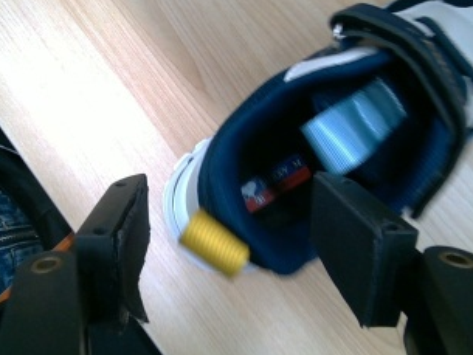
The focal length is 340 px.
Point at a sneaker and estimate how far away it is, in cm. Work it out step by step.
Location: (368, 115)
Endpoints: (302, 60), (432, 196)
Span in the image = sqrt((432 - 302)**2 + (196 - 60)**2) = 188 px
Physical span ~ 8.8 cm
Depth = focal length * physical span / span in the image = 340 * 8.8 / 188 = 15.9 cm
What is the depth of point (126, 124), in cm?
21.7
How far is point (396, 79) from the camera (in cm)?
15.1
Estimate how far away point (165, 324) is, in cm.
20.9
